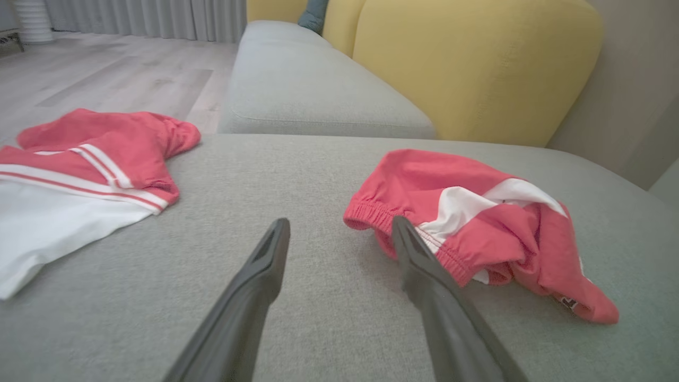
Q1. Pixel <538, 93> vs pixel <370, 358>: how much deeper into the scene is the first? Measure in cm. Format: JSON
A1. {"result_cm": 44.1}

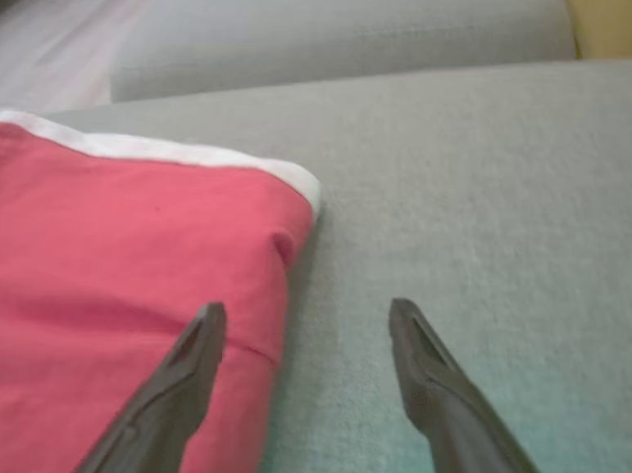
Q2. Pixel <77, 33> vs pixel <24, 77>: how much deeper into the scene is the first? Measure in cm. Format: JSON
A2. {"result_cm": 22.9}

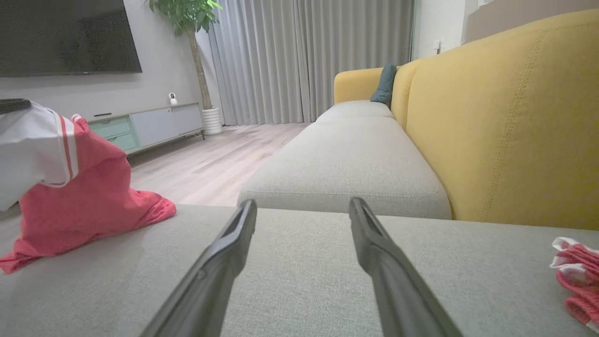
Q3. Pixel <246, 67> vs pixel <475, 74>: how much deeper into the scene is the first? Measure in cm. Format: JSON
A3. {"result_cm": 322.3}

